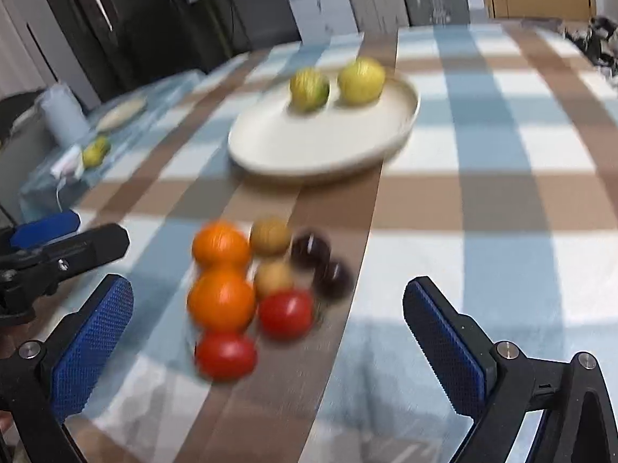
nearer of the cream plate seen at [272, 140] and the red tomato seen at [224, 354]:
The red tomato
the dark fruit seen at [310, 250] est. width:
26 mm
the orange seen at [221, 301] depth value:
184 mm
